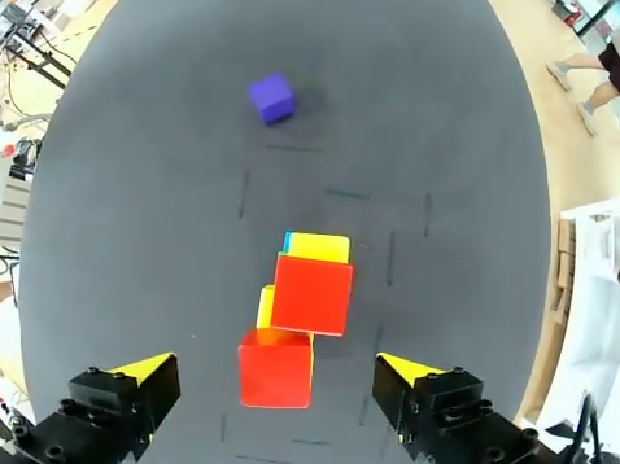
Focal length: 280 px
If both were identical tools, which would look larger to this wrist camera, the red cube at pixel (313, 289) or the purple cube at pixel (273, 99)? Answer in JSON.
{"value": "the red cube"}
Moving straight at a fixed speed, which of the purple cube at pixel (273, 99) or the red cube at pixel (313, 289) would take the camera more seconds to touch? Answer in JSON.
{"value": "the purple cube"}
